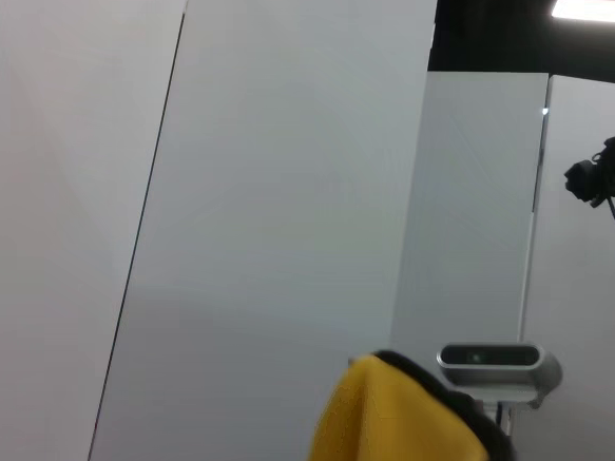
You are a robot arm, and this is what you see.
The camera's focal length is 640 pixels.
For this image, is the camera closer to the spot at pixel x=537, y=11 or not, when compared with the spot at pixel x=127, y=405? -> nope
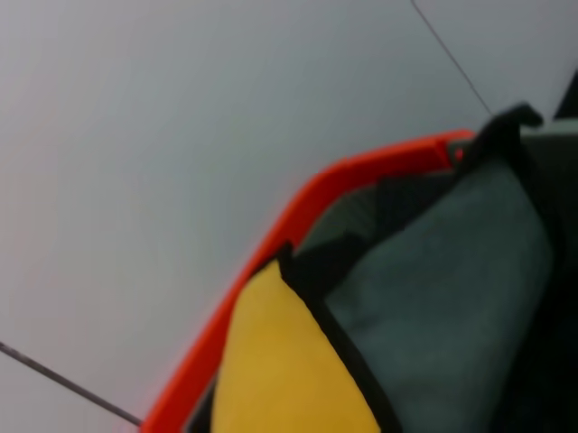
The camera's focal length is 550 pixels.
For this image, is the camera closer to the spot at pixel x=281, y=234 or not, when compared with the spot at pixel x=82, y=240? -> nope
